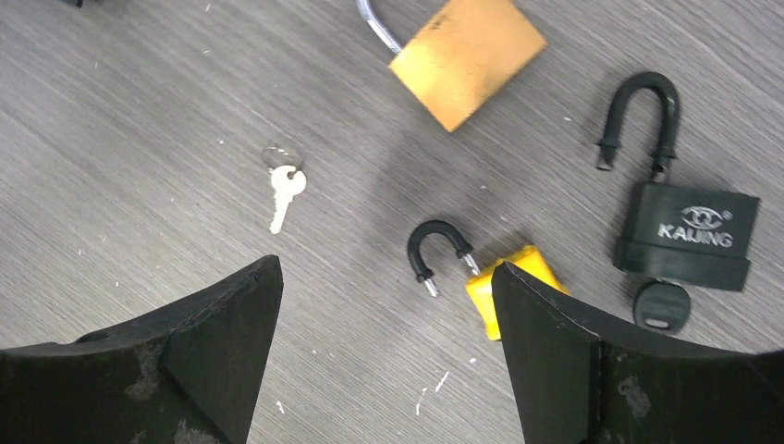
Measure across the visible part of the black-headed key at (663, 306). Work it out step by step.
Physical span ≈ 2.8 cm
Edges: (635, 299), (690, 314)
Apparent span = √((690 − 635)² + (314 − 299)²) = 57 px
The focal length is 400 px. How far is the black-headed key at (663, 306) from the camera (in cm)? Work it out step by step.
Depth = focal length × physical span ÷ apparent span = 400 × 2.8 ÷ 57 = 19.6 cm
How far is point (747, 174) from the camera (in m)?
0.210
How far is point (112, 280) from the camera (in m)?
0.280
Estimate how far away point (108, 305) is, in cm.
28.4
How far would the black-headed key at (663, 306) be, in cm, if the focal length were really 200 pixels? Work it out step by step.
Depth = focal length × physical span ÷ apparent span = 200 × 2.8 ÷ 57 = 9.8 cm
